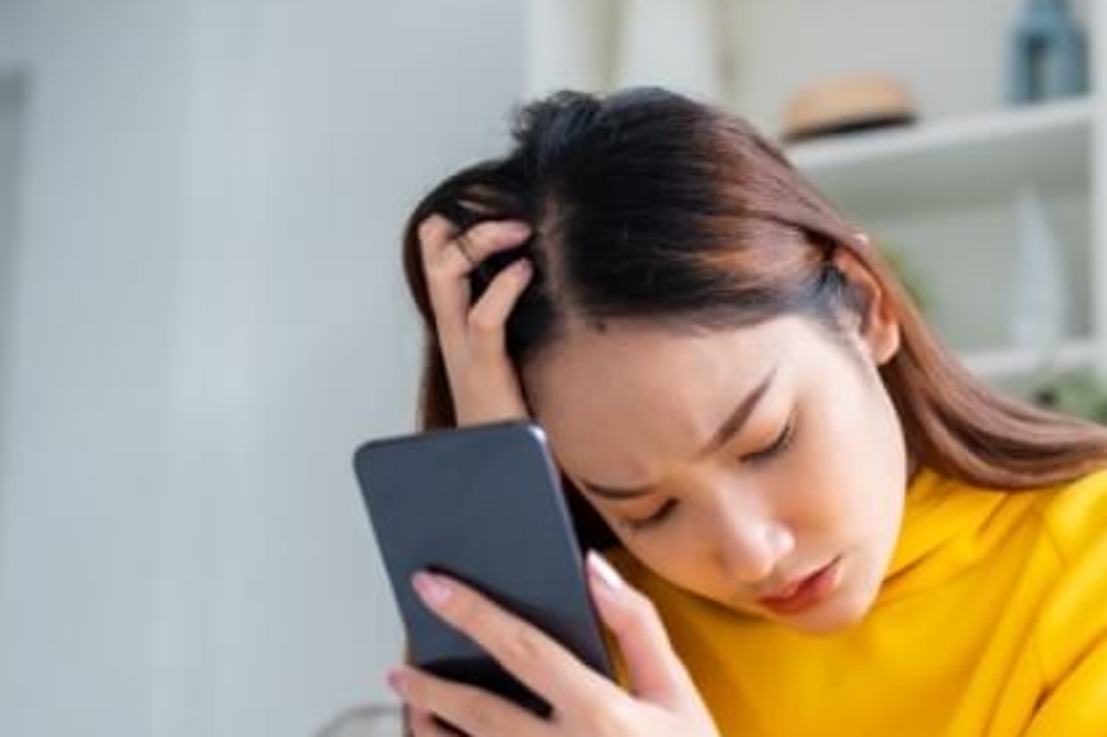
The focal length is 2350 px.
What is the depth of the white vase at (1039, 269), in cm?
285.5
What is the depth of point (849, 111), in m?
2.953
